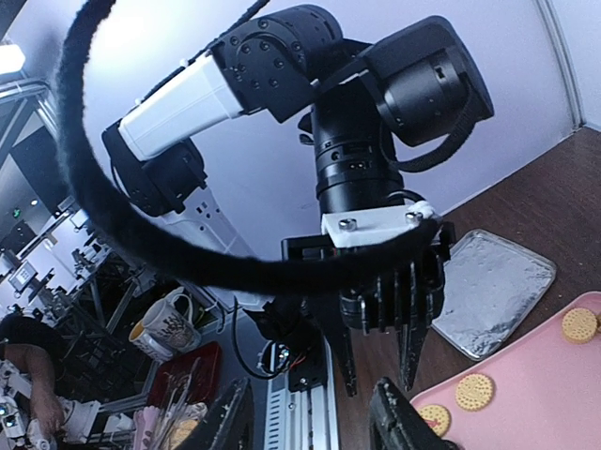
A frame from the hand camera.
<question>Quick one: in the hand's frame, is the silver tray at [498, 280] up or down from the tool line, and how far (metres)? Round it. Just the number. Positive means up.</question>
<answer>-0.16</answer>
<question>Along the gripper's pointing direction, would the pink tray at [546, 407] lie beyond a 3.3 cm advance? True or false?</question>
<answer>True.</answer>
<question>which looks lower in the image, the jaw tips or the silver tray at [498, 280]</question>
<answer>The jaw tips.</answer>
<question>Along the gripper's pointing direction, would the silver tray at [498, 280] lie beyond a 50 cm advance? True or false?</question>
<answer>False.</answer>
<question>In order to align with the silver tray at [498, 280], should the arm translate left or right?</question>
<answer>right</answer>
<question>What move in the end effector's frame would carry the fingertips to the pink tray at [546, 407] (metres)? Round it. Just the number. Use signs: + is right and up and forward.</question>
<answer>[0.26, -0.19, 0.07]</answer>
